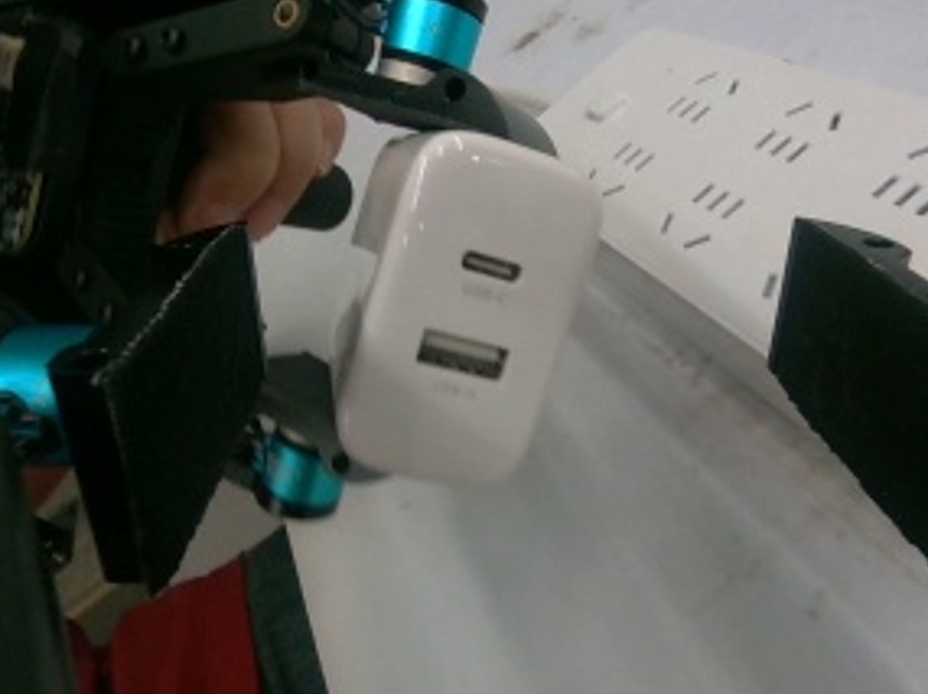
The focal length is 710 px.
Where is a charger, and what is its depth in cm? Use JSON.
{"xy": [473, 317], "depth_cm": 13.1}
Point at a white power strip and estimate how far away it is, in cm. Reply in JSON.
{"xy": [828, 158], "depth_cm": 19.7}
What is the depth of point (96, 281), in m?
0.148
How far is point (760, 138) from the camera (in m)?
0.216
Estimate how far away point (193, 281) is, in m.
0.091
